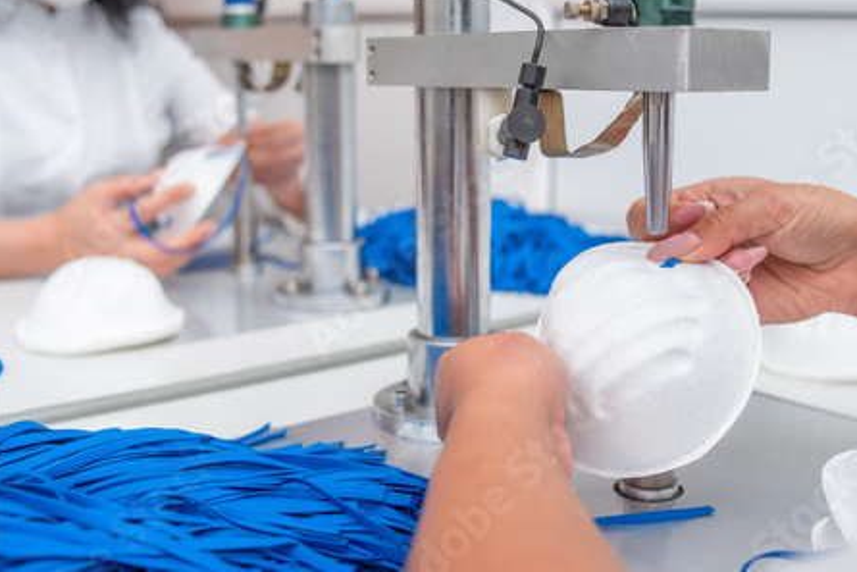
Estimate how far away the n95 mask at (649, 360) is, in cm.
52.1
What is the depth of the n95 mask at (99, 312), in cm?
85.8
